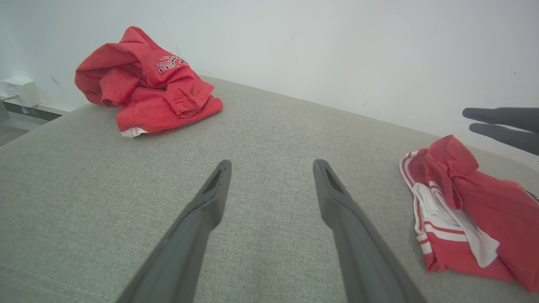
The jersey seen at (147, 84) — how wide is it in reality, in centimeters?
about 13.7 centimeters
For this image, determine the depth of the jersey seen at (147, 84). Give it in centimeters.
about 27.7 centimeters
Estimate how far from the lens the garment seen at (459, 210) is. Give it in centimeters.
about 23.6 centimeters
